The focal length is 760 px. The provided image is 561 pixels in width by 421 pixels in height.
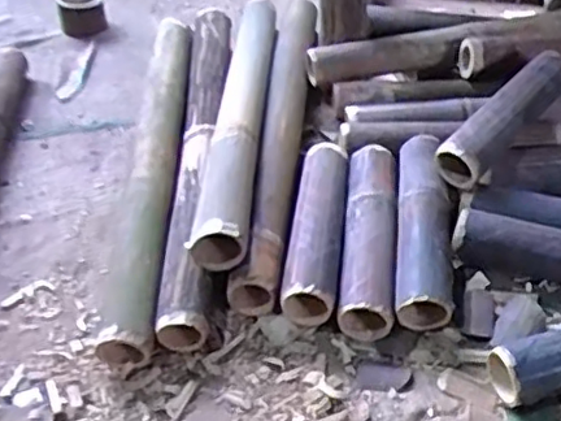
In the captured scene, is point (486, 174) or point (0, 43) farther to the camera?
point (0, 43)

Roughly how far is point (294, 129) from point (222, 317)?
30.2 cm

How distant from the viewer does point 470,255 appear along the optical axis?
830 millimetres

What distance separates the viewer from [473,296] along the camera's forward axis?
2.701ft

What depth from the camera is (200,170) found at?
92.6 centimetres

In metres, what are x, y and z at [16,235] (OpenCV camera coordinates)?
(-0.311, 0.030, 0.934)

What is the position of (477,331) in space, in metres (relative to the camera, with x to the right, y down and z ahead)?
(0.210, 0.130, 0.800)

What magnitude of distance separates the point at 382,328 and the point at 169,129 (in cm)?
38.3

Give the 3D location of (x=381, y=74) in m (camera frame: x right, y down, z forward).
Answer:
(0.142, -0.192, 1.073)

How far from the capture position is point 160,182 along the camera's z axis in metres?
0.904

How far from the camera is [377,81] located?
3.470 ft

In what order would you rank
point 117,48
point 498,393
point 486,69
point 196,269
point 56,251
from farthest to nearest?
1. point 117,48
2. point 486,69
3. point 56,251
4. point 196,269
5. point 498,393

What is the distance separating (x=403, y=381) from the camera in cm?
76.0

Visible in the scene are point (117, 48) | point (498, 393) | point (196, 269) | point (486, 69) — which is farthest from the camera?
point (117, 48)

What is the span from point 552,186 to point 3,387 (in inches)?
25.66

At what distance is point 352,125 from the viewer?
986mm

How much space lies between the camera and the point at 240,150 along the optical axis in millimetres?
923

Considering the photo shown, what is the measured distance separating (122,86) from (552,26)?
650 mm

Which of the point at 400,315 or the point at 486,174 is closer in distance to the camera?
the point at 400,315

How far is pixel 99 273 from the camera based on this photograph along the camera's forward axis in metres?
0.873

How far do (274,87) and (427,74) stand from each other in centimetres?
23.1

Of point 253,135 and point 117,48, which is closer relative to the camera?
point 253,135

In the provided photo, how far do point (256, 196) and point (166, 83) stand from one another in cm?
26.6
